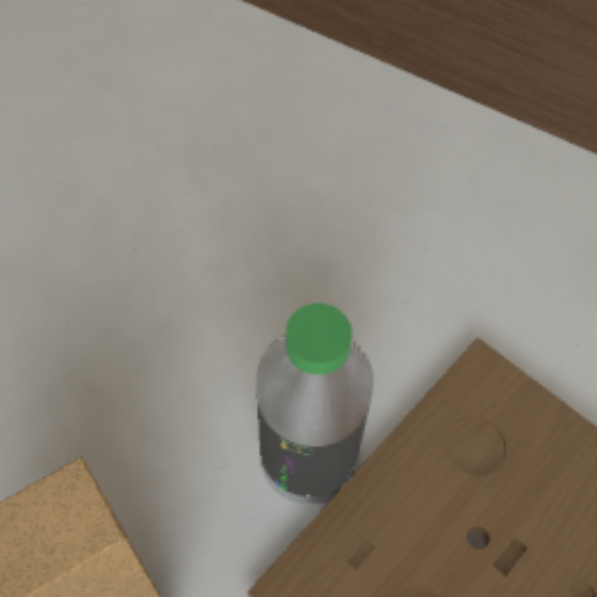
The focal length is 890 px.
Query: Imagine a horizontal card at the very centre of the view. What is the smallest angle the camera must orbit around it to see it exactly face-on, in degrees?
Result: 29
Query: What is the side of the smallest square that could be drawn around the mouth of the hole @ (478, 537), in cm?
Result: 1.3
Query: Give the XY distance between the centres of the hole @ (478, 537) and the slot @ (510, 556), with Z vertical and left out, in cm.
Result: 2.0
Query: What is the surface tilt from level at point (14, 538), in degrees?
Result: 0
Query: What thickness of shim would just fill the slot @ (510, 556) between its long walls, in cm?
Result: 0.9
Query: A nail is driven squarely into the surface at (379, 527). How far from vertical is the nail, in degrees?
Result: 0
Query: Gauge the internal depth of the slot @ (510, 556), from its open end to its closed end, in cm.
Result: 0.6
